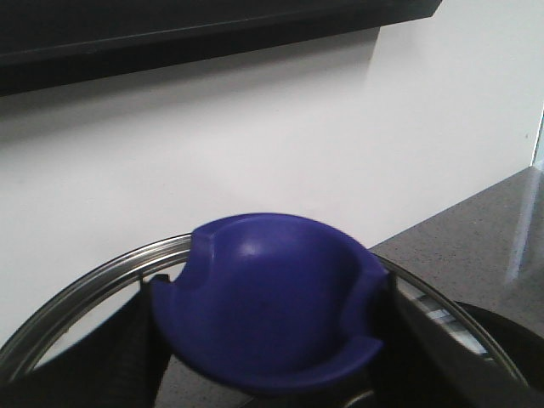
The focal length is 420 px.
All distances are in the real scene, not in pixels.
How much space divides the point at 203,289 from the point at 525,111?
734 mm

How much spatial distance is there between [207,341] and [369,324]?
3.9cm

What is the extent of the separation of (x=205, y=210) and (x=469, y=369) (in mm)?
357

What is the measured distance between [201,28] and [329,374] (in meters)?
0.257

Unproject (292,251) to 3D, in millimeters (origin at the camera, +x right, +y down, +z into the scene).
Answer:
(6, 20, 125)

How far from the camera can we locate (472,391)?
0.207 ft

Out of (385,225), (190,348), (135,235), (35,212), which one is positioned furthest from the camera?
(385,225)

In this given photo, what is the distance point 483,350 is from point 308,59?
0.300 m

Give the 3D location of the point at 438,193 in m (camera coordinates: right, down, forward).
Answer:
(0.249, 0.012, 0.631)

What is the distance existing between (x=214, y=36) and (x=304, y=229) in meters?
0.210

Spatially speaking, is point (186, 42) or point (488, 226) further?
point (488, 226)

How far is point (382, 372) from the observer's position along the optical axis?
0.094 meters

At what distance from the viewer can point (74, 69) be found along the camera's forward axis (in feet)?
0.833

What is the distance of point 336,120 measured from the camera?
468 millimetres

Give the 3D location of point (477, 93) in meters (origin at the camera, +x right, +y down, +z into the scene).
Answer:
(0.290, -0.129, 0.595)

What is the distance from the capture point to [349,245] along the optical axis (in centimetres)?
12.0

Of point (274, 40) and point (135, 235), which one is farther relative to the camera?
point (135, 235)

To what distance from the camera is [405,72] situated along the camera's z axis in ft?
1.650

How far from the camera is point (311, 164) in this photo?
0.471m

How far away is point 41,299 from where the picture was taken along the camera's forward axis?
348 mm

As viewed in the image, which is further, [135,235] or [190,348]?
[135,235]

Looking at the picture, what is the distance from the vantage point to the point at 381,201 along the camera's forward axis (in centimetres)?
56.4

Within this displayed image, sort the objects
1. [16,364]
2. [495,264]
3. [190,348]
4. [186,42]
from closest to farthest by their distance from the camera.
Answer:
[190,348], [16,364], [186,42], [495,264]
